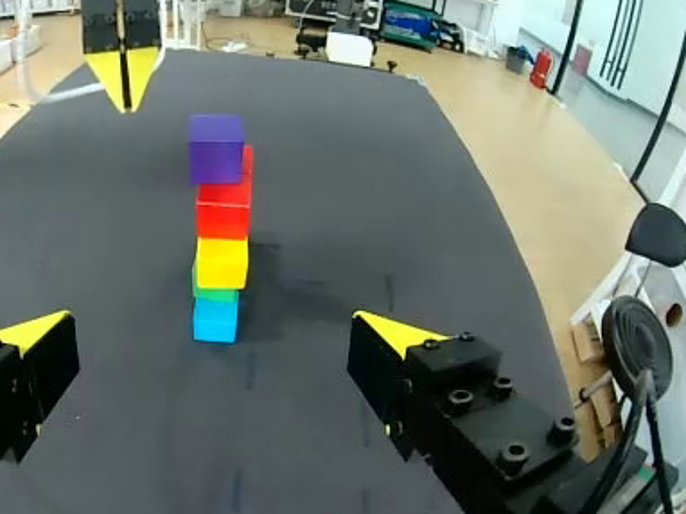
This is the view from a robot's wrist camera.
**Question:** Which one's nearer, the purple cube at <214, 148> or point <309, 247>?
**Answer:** Closer: the purple cube at <214, 148>

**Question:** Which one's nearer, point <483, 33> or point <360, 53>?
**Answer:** Closer: point <360, 53>

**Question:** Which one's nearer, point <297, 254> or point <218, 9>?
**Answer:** Closer: point <297, 254>

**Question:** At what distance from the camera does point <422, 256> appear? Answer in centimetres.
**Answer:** Roughly 38.3 cm.

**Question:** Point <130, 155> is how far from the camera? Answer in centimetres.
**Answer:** Depth: 37.9 cm.

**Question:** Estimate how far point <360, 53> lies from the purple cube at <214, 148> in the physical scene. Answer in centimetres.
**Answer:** Just about 242.2 cm.

